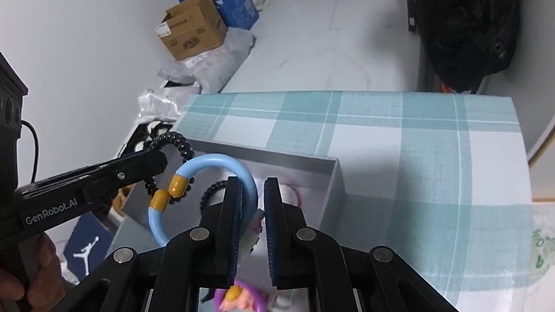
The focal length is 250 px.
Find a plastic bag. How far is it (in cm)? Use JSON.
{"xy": [212, 68], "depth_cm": 104.1}
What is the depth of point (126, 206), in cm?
21.0
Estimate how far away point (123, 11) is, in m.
0.954
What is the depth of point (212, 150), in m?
0.232
